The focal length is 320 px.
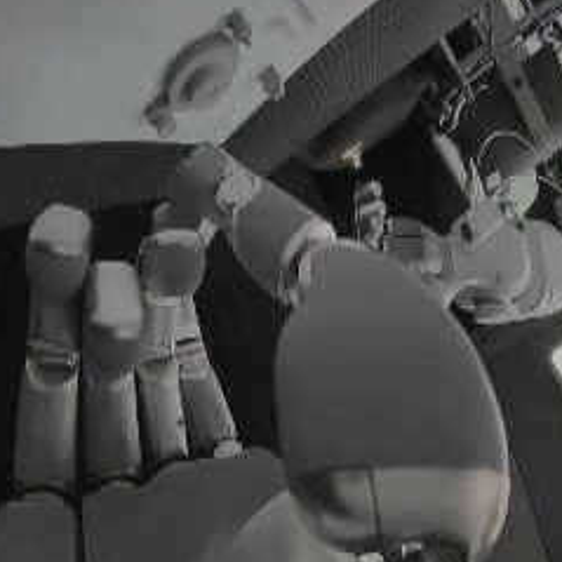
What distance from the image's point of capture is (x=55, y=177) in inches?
7.97

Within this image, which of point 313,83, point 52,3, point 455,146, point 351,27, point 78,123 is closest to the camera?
point 52,3

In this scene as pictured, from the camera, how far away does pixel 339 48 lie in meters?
0.35

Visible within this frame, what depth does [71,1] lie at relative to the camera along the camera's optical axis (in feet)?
0.32

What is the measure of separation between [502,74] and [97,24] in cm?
130.5

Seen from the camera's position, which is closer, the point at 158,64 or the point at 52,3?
the point at 52,3

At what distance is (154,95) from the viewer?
0.666 ft

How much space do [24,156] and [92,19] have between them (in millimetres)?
95

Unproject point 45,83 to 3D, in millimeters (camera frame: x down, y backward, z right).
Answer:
(-84, -124, -122)

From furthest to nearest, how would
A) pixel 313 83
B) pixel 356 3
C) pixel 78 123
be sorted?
pixel 313 83
pixel 356 3
pixel 78 123

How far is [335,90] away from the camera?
49.0 centimetres

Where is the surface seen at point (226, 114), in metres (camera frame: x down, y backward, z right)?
(-0.143, -0.316, -0.056)

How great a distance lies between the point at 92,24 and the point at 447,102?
1.54 m

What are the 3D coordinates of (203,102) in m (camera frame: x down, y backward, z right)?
(-0.107, -0.216, -0.056)

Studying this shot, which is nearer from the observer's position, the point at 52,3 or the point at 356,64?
the point at 52,3

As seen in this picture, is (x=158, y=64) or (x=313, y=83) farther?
(x=313, y=83)

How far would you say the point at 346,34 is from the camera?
1.051 ft

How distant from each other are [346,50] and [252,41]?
0.20 metres

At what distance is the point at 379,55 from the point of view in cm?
45.3

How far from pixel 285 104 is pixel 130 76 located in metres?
0.28

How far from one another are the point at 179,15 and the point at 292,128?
40.8cm

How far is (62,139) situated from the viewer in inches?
6.73

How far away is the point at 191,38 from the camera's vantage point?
0.18 meters
